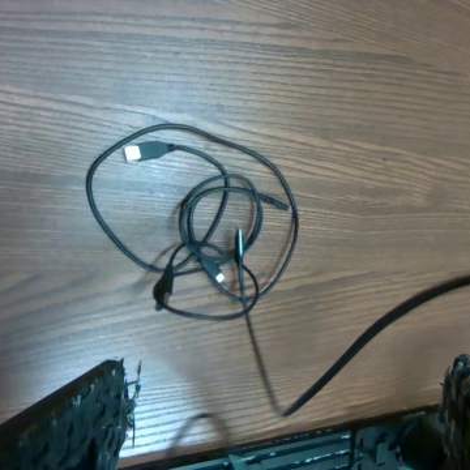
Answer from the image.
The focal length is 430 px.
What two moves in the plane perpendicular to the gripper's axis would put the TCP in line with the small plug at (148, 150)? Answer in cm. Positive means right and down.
(-14.3, 3.6)
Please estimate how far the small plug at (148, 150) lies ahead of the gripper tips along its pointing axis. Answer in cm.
34.1
